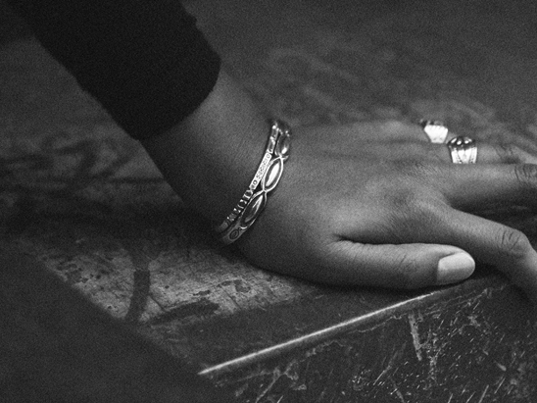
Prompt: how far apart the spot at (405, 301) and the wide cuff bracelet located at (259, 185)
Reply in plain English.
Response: Straight line: 8.3 cm.

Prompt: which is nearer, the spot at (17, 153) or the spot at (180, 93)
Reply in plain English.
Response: Pretty sure it's the spot at (180, 93).

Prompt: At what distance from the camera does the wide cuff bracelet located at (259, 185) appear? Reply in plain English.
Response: Somewhere near 56.7 cm.

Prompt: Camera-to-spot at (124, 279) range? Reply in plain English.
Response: Close to 58.8 cm.

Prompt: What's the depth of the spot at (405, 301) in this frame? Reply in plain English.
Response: About 56.1 cm from the camera.

